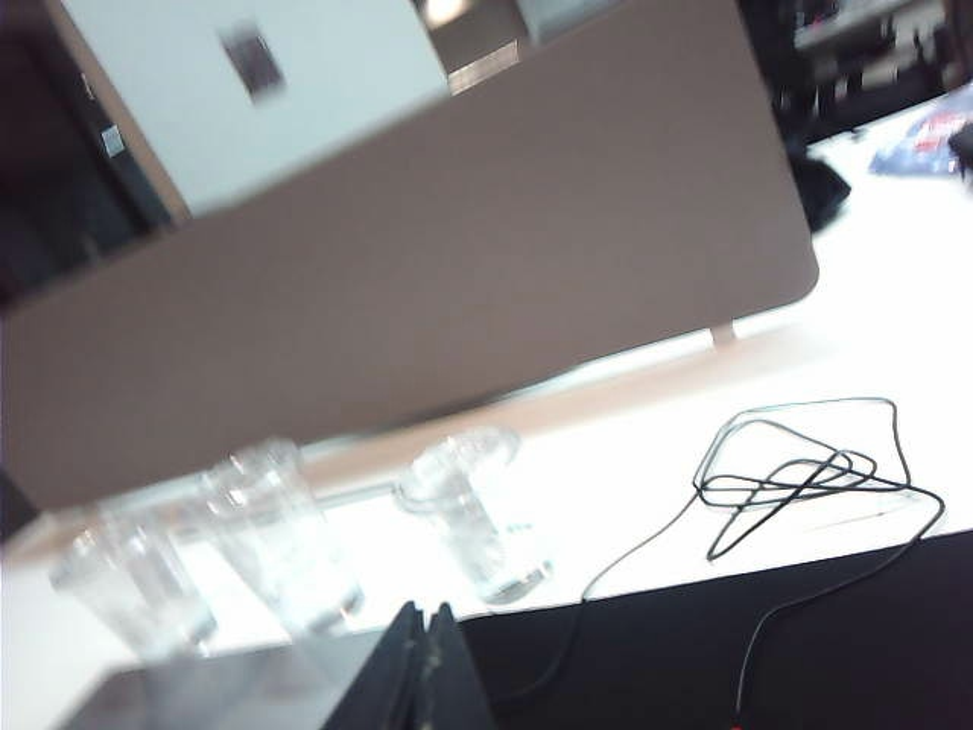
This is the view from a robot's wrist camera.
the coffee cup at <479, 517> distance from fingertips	14.0 in
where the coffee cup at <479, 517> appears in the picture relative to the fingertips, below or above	above
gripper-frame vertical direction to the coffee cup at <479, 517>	down
